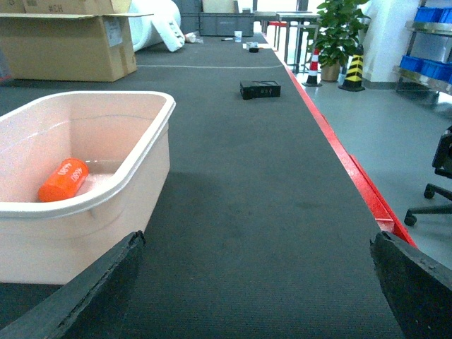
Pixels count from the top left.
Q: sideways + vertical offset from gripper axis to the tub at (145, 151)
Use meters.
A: left: 0.112 m / down: 0.070 m
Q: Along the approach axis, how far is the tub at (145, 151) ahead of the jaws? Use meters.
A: 0.221 m
